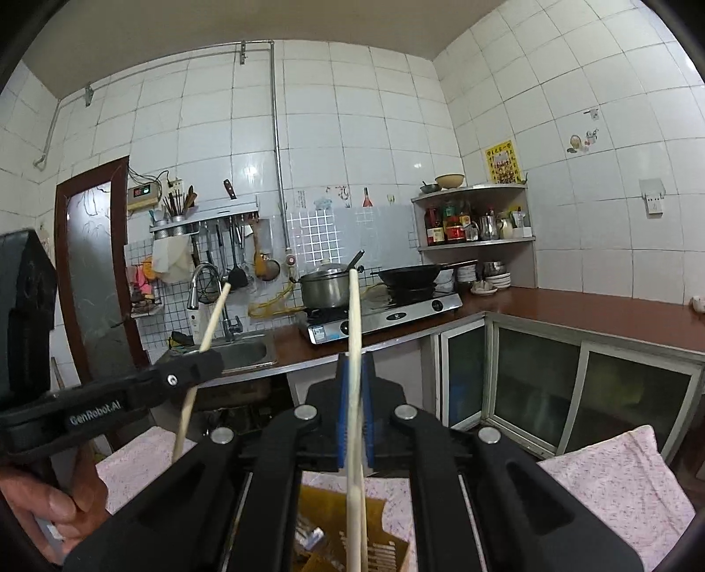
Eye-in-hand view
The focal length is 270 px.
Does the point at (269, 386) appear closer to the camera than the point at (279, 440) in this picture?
no
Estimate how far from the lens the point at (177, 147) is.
around 114.0 cm
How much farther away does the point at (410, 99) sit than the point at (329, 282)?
around 52.7 cm
